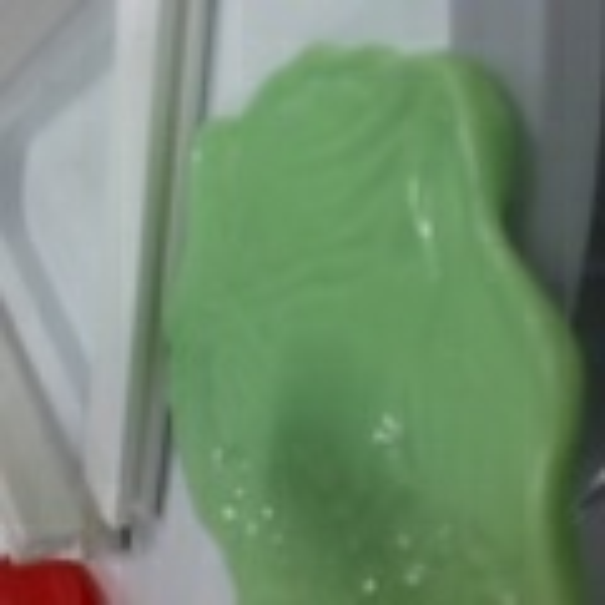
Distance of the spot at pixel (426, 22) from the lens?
69 millimetres

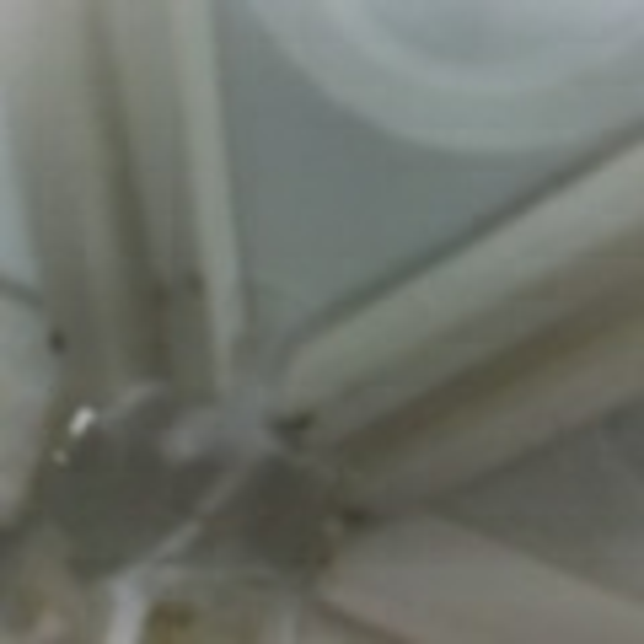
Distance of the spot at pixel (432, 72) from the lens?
47 millimetres

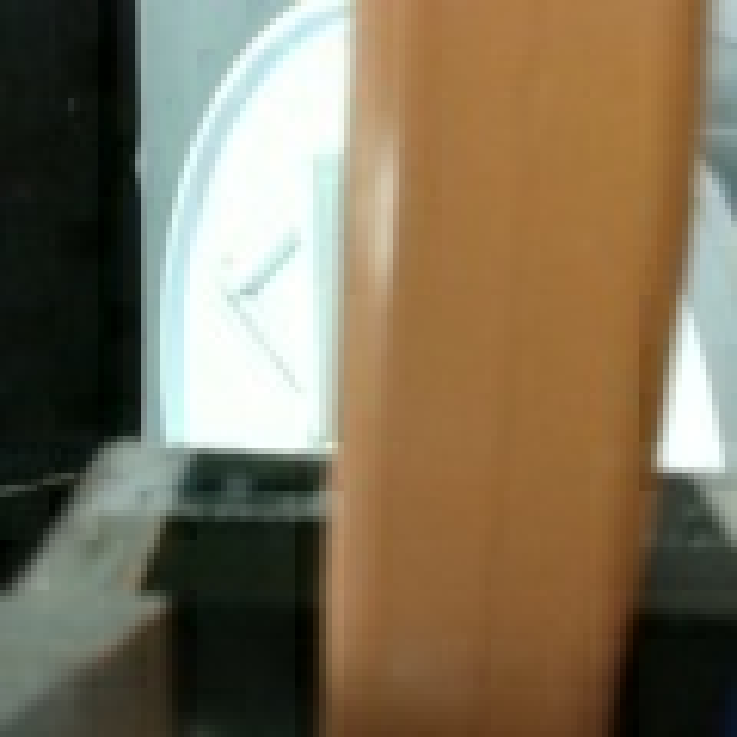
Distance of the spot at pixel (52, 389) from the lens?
662 millimetres

